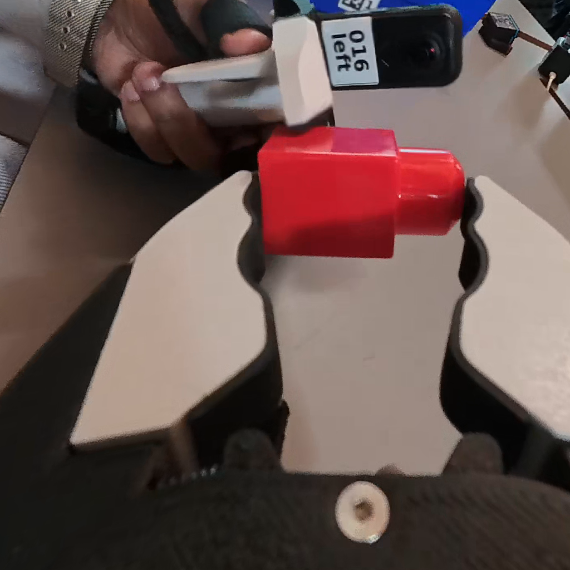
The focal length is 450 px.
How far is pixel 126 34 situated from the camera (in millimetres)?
222

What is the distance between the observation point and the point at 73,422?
7.4 centimetres

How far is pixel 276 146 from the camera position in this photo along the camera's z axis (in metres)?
0.121

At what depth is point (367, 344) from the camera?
0.801ft

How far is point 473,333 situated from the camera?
7.6cm

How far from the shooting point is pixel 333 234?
0.414 feet

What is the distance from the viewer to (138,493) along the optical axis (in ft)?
0.214

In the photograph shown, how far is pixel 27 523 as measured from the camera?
65mm

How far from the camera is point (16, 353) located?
19.4cm

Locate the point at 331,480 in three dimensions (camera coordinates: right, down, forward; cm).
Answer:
(0.7, 2.2, 5.8)

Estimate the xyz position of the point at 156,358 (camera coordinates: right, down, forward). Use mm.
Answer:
(-19, 10, 80)

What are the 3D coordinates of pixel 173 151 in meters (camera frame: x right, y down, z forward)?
(-0.052, -0.069, 0.224)
